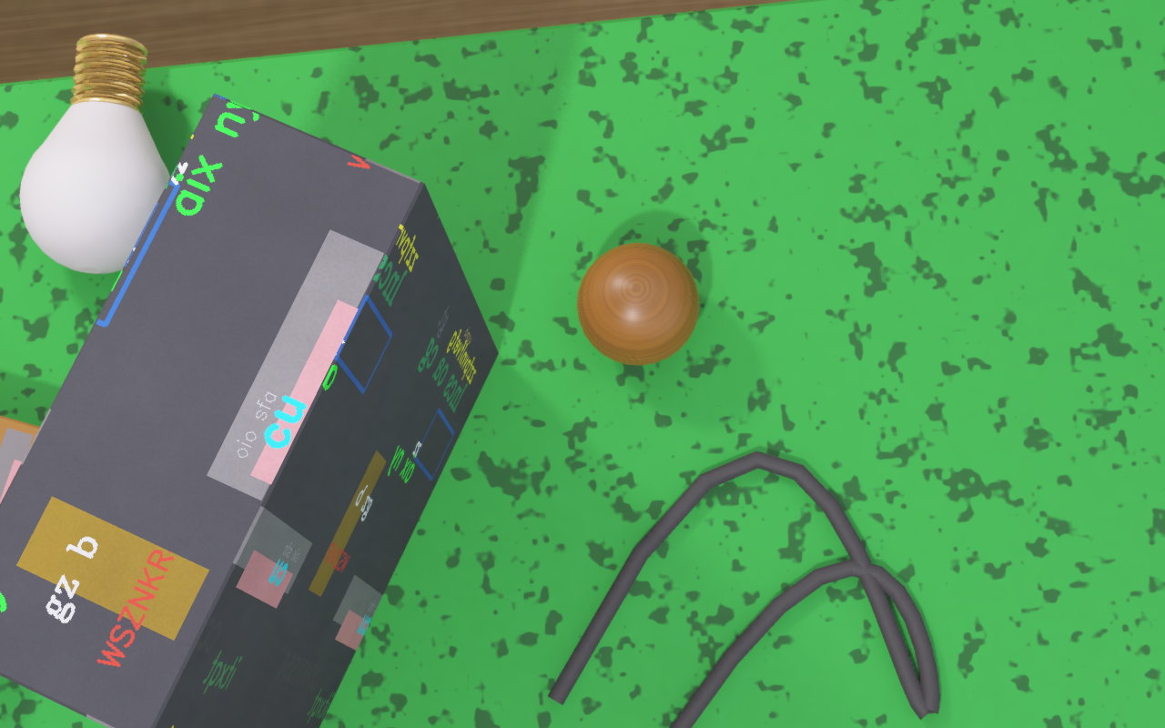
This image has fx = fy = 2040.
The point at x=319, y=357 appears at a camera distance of 53.3 centimeters.
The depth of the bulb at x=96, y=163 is 70.5 centimeters.
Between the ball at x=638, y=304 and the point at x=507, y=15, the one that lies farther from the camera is the point at x=507, y=15.
